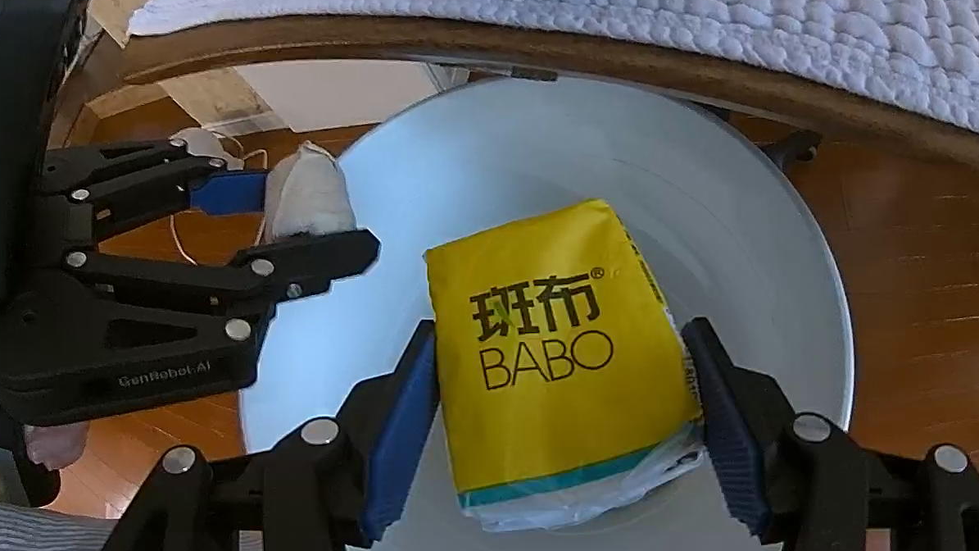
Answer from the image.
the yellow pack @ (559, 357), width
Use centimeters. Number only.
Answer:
5.3
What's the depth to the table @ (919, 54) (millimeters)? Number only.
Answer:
112
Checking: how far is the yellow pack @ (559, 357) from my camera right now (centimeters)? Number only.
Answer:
10.5
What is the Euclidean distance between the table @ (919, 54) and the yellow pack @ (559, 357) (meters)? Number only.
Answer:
0.126
